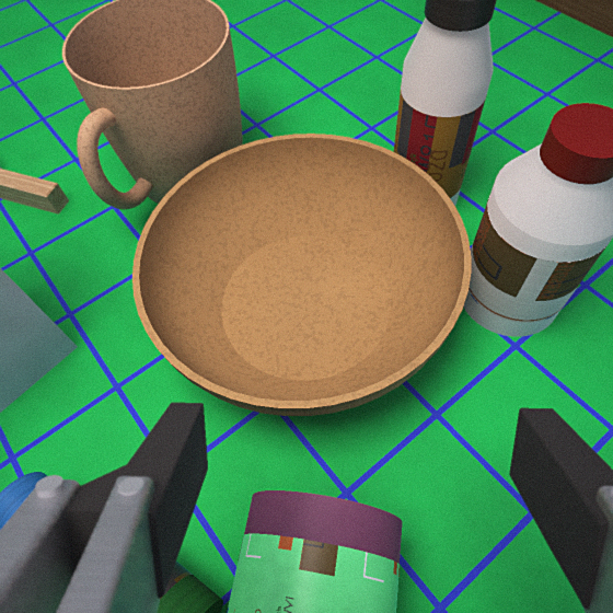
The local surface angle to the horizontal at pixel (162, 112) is 88°.
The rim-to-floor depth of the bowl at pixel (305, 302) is 2in.
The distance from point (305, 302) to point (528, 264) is 5in.
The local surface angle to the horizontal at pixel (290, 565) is 14°.
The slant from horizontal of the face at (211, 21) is 89°.
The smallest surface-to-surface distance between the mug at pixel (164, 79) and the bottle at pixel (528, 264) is 6in.
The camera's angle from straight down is 31°.
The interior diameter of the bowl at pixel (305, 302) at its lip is 6in.
